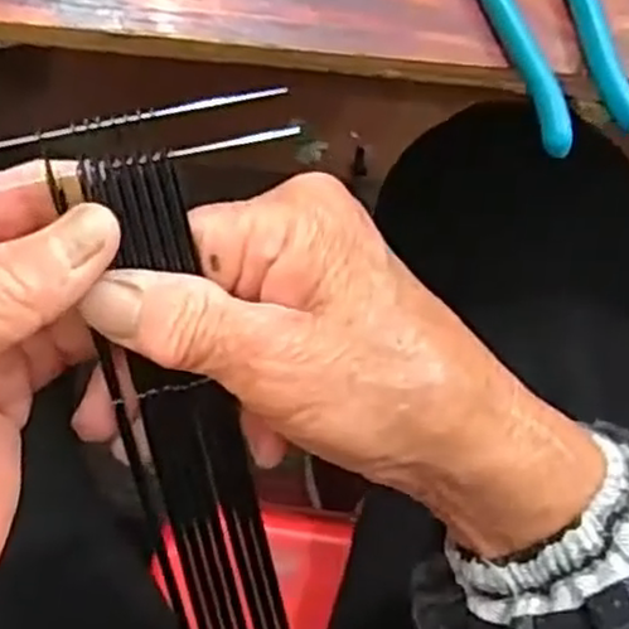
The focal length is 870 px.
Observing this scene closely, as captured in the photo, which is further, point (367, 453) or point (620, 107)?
point (620, 107)

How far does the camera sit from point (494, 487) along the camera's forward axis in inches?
9.27

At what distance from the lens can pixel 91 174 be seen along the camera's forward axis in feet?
0.738

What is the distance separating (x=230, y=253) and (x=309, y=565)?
13.91 inches

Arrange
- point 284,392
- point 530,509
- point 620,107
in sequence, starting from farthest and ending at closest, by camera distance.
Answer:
1. point 620,107
2. point 530,509
3. point 284,392

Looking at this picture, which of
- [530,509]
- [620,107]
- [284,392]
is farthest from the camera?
[620,107]

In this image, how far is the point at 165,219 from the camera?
0.766 ft

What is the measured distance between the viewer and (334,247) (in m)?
0.226

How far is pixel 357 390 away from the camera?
0.715 ft

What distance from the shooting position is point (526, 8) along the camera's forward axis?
0.325m

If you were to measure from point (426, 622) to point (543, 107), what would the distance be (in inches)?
7.00

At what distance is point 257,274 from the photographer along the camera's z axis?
23.3 cm

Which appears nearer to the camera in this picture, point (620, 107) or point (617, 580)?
point (617, 580)

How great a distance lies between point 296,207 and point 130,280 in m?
0.048

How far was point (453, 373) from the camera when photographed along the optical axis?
0.735 ft

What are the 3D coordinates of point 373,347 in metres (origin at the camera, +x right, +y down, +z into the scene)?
(0.015, 0.008, 0.219)

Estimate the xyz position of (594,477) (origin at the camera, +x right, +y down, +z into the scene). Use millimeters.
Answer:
(77, 45, 241)

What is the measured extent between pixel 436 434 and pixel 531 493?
0.033 metres

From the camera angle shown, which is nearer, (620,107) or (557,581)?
(557,581)

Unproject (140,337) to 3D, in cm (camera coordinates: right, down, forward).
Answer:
(-4.6, 0.6, 23.0)

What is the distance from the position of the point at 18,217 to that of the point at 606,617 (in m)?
0.188

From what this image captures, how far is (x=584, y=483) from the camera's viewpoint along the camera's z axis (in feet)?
0.785

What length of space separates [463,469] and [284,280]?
69 mm
